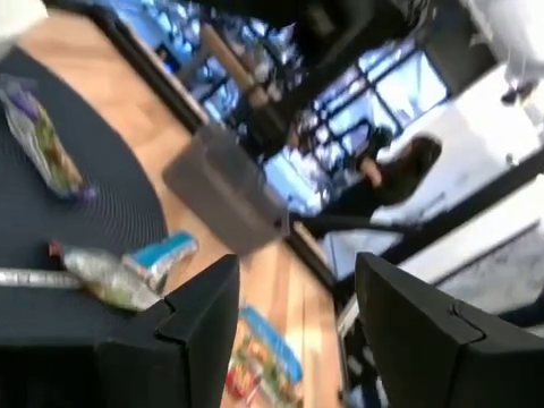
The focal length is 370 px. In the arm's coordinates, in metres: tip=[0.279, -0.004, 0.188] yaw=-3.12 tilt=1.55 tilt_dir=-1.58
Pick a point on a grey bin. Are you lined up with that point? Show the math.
Grey bin: pixel (214, 177)
Going straight down, the gripper lands: below the image
Gap right in the image ≈ 0.018 m
Gap up in the image ≈ 0.395 m
Image right, in the arm's axes = (cos(yaw), sin(yaw)) = (cos(-3.12), sin(-3.12)) = (-1.000, -0.022)
Image up, in the arm's axes = (-sin(yaw), cos(yaw)) = (0.022, -1.000)
Move = gap right × image right + gap up × image up = 0.018 × (-1.000, -0.022) + 0.395 × (0.022, -1.000) = (-0.009, -0.395) m
New position = tip + move = (0.279, -0.004) + (-0.009, -0.395) = (0.270, -0.399) m
Length of the move = √((-0.009)² + (-0.395)²) = 0.395 m
Lined up (within 0.02 m)? 0.395 ≥ 0.02, so no
